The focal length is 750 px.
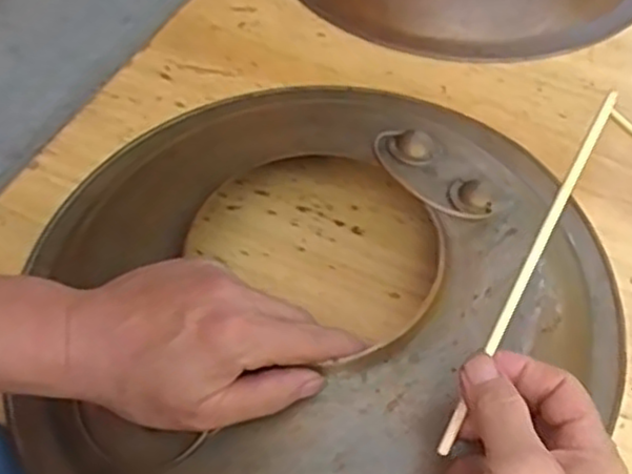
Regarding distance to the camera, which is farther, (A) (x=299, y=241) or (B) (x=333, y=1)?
(B) (x=333, y=1)

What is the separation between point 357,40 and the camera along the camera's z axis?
60.8cm

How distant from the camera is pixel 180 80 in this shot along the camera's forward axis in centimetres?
59.2

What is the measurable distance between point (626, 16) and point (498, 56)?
0.398 feet

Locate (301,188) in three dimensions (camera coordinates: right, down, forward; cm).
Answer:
(-1.0, -3.3, 52.3)

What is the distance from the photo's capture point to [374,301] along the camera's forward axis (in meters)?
0.471

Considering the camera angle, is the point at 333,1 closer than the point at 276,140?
No

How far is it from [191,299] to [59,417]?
0.358 ft

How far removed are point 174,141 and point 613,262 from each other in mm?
306

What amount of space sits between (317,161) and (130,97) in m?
0.152

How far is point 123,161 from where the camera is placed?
21.23 inches

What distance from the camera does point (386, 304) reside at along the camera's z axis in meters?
0.469

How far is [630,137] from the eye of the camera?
53.2 cm

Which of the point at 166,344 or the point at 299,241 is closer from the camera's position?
the point at 166,344

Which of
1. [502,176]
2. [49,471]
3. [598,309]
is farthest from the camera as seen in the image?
[502,176]

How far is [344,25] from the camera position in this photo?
0.620 m

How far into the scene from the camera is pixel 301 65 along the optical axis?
59.3cm

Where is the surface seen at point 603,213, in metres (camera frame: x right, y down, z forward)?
(0.193, -0.016, 0.493)

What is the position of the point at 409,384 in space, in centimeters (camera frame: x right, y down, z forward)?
(4.9, 7.7, 38.5)

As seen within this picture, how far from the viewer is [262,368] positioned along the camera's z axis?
366 mm

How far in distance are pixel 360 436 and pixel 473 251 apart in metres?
0.131

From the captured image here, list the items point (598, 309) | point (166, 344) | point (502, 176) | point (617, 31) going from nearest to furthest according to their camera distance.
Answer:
point (166, 344) → point (598, 309) → point (502, 176) → point (617, 31)

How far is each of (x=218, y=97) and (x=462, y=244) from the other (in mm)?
242
